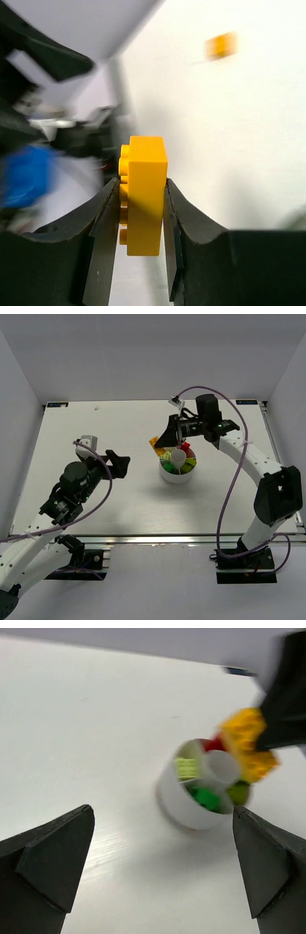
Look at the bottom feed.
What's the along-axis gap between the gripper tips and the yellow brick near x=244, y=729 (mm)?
Approx. 100mm.

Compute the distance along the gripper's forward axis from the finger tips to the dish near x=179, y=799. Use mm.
154mm in the pointing direction.

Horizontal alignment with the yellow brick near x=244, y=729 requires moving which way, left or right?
Pretty sure it's right.

